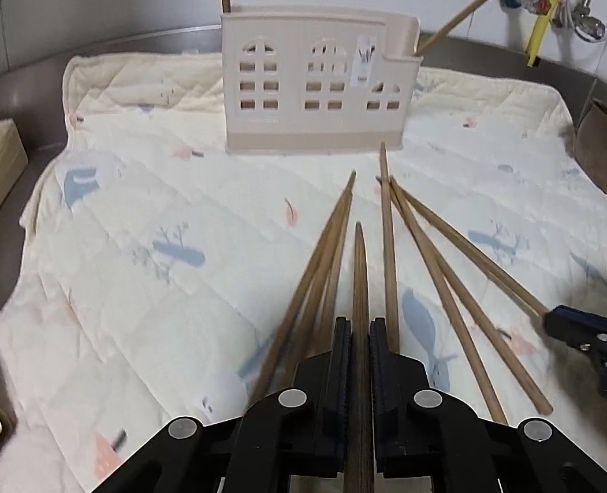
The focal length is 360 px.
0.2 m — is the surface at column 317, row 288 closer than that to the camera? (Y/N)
N
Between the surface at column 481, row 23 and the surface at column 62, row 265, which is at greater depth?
The surface at column 481, row 23
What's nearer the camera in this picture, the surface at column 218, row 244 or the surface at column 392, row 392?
The surface at column 392, row 392
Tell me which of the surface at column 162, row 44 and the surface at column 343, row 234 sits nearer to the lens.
The surface at column 343, row 234
